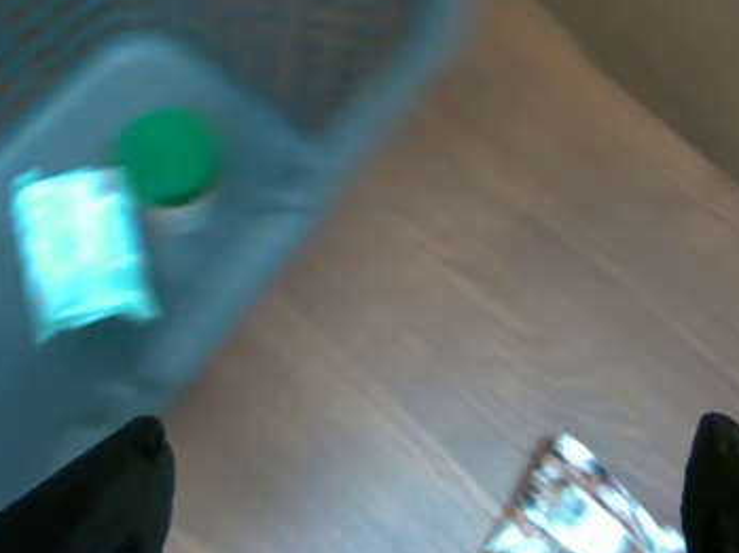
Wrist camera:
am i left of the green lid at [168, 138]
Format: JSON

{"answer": false}

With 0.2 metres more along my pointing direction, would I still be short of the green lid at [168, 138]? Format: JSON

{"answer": true}

